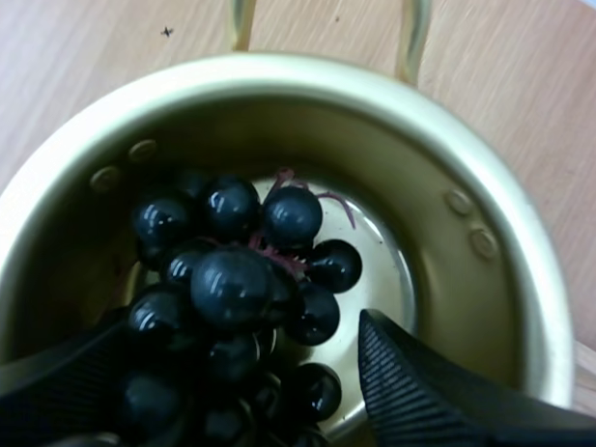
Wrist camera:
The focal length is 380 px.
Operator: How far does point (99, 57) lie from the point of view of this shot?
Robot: 17.5 cm
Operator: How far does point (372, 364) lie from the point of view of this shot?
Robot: 10.1 cm
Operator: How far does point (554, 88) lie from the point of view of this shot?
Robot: 17.8 cm
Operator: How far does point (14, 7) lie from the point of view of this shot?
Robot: 17.5 cm
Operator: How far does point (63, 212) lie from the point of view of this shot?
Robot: 10.7 cm
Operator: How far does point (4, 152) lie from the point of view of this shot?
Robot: 17.1 cm
